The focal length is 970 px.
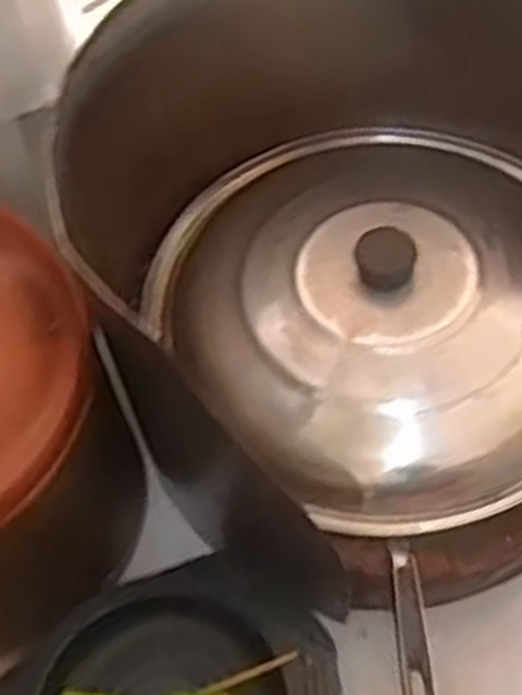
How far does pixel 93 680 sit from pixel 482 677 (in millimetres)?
260

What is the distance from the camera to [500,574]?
63.3 cm

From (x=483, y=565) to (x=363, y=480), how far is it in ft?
0.32

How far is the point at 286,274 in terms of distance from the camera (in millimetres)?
680

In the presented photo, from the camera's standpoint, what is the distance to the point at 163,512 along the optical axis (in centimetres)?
73.2

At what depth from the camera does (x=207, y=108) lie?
0.85 metres

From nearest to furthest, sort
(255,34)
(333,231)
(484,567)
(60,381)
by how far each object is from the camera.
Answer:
(60,381) → (484,567) → (333,231) → (255,34)

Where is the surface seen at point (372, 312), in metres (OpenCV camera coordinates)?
(0.077, -0.024, 0.662)

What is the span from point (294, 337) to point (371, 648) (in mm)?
223

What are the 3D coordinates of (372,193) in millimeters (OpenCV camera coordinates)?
(83, -114, 721)

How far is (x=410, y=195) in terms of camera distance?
723 mm

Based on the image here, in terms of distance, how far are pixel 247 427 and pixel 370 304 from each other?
120mm

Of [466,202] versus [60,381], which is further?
[466,202]

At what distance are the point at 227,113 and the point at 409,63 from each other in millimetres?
166

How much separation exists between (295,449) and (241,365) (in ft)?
0.22

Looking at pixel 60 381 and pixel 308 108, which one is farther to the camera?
pixel 308 108

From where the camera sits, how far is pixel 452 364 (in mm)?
643

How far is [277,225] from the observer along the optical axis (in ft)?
2.33

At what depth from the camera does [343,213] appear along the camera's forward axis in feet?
2.32

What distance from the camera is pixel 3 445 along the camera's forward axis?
50.0 cm

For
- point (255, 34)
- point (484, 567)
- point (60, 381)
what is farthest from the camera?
point (255, 34)

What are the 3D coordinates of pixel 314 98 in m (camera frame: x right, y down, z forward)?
(0.046, -0.210, 0.829)
